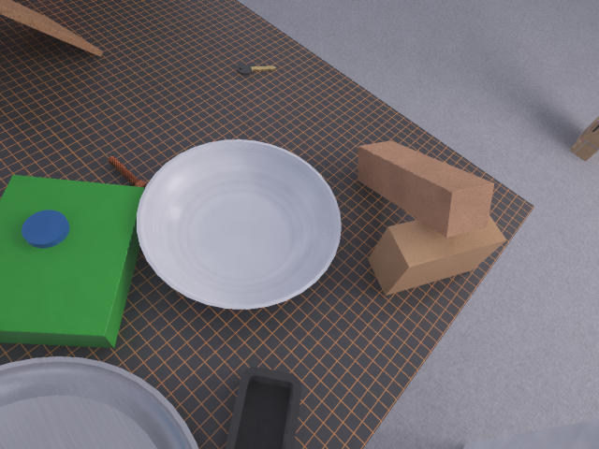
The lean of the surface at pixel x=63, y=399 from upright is 89°.
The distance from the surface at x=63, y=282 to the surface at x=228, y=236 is 5.7 inches.
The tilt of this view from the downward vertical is 34°.
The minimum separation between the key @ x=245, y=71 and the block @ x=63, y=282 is 9.2 inches.
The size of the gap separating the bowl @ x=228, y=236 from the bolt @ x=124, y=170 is 1.1 inches.
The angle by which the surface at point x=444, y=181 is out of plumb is 57°.
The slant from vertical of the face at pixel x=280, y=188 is 58°.
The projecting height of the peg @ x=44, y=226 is 0.3 inches.
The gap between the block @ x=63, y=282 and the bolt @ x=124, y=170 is 0.4 inches.
